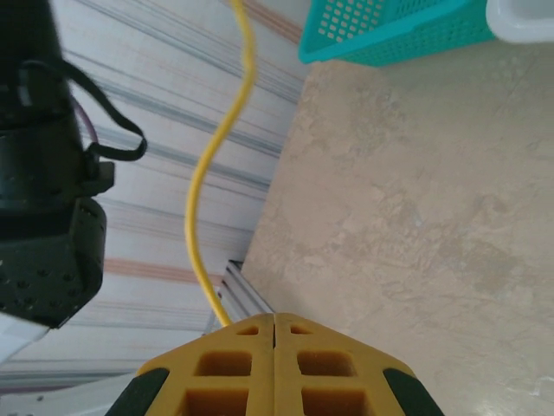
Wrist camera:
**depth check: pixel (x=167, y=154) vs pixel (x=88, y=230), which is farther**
Pixel (x=167, y=154).

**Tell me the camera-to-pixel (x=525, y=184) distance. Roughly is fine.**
29 cm.

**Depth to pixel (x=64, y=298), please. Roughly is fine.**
21 cm.

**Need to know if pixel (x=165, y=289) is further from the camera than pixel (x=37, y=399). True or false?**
True.

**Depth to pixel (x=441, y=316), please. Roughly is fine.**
32 cm.

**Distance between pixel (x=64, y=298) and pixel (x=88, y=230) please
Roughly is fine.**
4 cm.

